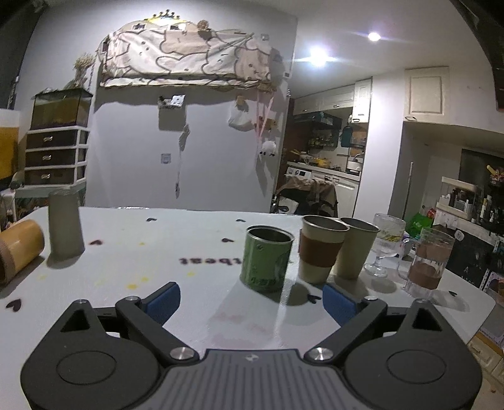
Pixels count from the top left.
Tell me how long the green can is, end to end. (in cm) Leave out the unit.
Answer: 10.5
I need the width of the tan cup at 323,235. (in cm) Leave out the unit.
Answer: 6.6
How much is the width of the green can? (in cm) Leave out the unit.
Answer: 6.5
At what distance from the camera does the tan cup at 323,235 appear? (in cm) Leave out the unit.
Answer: 34.3
